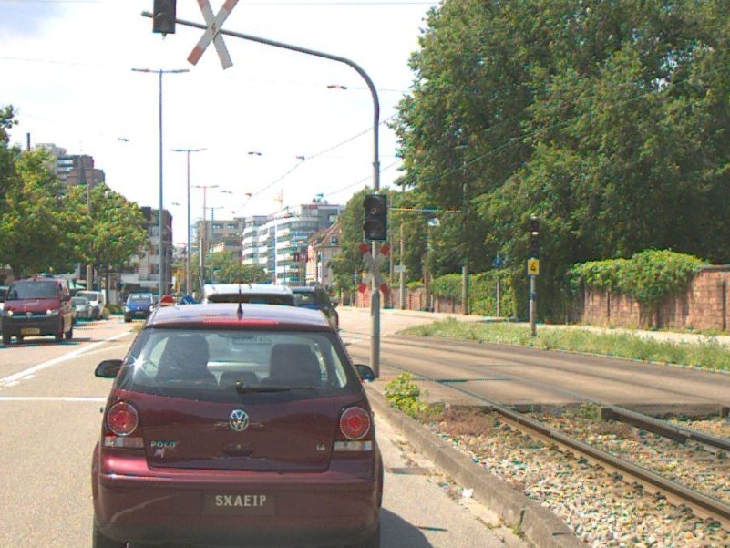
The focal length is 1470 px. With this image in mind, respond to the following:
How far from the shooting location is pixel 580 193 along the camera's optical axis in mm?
64120

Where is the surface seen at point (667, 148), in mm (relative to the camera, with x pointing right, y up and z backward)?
(12543, 4980, -62102)

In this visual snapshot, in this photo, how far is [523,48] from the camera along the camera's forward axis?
220ft

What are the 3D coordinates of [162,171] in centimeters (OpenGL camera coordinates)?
(-829, 399, -5990)

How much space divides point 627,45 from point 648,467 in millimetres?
50407

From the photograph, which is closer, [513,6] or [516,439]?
[516,439]

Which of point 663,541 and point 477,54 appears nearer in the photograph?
point 663,541

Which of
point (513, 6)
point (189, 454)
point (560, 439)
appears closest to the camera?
point (189, 454)

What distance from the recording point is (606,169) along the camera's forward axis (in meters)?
62.8

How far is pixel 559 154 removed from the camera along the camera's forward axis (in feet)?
210

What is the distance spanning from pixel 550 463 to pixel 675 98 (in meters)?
52.2

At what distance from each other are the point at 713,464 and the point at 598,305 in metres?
47.2

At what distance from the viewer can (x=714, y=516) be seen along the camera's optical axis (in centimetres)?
1035

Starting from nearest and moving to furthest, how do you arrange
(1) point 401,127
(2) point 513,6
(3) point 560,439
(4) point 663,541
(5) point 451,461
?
(4) point 663,541, (5) point 451,461, (3) point 560,439, (2) point 513,6, (1) point 401,127

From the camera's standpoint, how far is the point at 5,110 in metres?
66.3

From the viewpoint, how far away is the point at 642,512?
10.7 m

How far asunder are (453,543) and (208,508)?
2.61 meters

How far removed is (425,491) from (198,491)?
15.9ft

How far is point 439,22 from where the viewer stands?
6983 cm

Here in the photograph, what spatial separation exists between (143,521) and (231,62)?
18197 mm

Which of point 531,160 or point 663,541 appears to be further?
point 531,160

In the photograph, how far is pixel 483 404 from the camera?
19.2m

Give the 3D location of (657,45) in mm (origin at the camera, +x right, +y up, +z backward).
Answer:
(13133, 9801, -67320)
